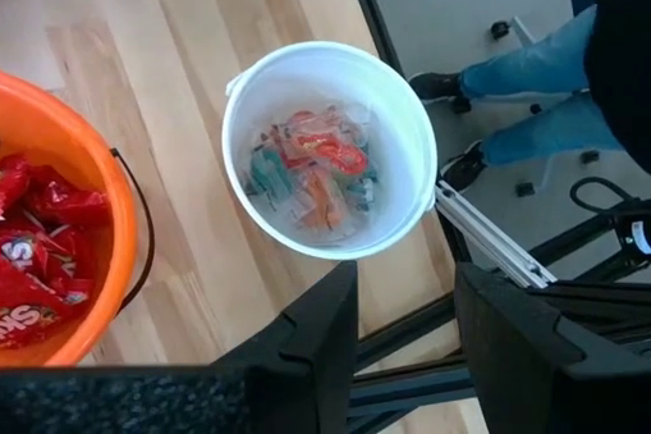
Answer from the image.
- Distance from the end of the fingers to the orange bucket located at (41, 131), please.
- 0.231 m
